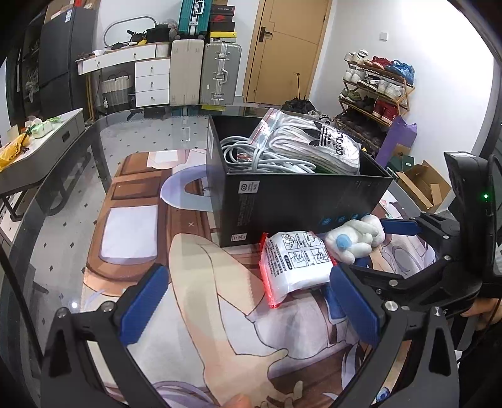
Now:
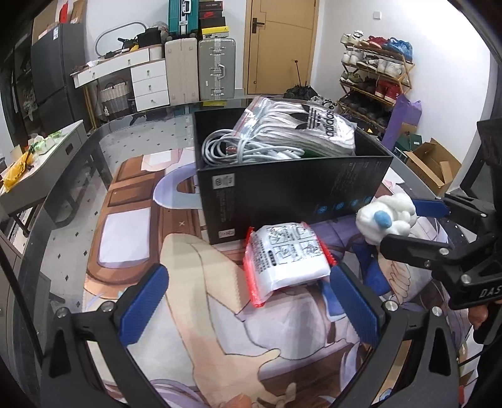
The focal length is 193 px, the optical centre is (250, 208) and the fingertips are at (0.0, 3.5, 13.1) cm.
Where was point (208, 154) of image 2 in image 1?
[224, 158]
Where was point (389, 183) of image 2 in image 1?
[384, 201]
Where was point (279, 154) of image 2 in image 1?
[294, 167]
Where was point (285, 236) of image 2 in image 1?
[298, 243]
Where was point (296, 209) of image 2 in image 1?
[304, 219]
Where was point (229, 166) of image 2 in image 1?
[251, 173]
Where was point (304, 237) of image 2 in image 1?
[314, 245]
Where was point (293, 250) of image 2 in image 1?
[306, 256]
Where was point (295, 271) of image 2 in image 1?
[307, 275]
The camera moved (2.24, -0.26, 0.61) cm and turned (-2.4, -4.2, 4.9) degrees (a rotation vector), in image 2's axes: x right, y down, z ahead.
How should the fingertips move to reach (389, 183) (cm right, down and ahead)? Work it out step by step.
Same point in image 1: (384, 201)
Lens distortion: too large to triangulate
Estimated depth ≈ 24.4 cm
Right of the camera ≈ 22.0 cm
Down from the camera ≈ -4.0 cm
From the fingertips = (right, down, depth) - fingertips = (22.0, -4.0, 24.4) - (0.0, 3.5, 13.1) = (22.0, -7.5, 11.3) cm
If I closed now, would that point be between the fingertips? no
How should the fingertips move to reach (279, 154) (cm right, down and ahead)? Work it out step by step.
Same point in image 1: (294, 167)
Lens distortion: small
Corrected for the turn = (294, 167) rotated by (2.4, 4.2, -4.9) degrees = (306, 153)
Parallax in x = 306 - 279 = 27 px
Pixels from centre = 306 - 250 = 56 px
Depth = (focal length * move right - pixels from centre * move ahead) / parallax = (193 * 2.24 - 56 * 0.61) / 27 = (432.32 - 34.16) / 27 = 398.16 / 27 = 14.7 cm
Right of the camera ≈ 2.3 cm
Down from the camera ≈ -4.3 cm
From the fingertips = (right, down, depth) - fingertips = (2.3, -4.3, 14.7) - (0.0, 3.5, 13.1) = (2.3, -7.8, 1.6) cm
If I closed now, would that point be between the fingertips? no
